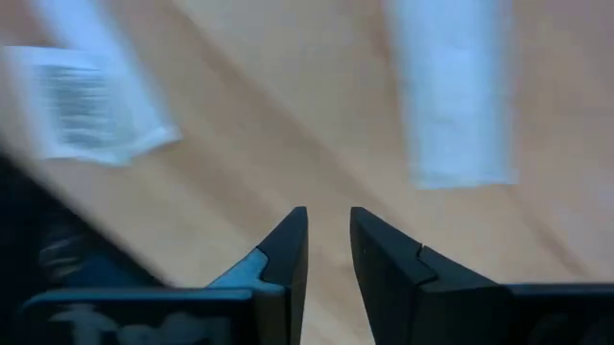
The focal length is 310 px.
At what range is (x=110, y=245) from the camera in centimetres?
19.4

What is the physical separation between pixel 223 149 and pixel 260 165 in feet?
0.064

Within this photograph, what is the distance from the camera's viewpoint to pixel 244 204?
158mm

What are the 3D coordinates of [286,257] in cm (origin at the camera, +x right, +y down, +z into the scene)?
(-0.4, 2.0, 7.0)

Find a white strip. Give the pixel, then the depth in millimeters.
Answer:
[451,96], 117 millimeters

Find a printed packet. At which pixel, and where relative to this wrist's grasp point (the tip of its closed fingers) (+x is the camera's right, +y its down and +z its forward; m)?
[91, 105], offset (-0.116, -0.050, 0.043)

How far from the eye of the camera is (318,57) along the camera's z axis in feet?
0.400

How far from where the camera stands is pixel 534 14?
0.101 metres

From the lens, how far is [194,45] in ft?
0.430

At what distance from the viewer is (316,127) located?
0.439 feet

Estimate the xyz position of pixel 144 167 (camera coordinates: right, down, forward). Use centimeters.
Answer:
(-8.5, -0.2, 16.3)

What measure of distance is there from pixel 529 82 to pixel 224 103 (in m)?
0.119

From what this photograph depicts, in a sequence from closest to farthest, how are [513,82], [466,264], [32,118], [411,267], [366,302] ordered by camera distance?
[411,267]
[366,302]
[513,82]
[466,264]
[32,118]

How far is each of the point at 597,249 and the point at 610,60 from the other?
7.6 centimetres

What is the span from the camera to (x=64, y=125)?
0.161 meters

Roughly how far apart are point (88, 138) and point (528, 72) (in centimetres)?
19.9

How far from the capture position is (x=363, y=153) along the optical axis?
13.4 cm

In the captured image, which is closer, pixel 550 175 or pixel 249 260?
pixel 249 260

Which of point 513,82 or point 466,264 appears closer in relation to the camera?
point 513,82
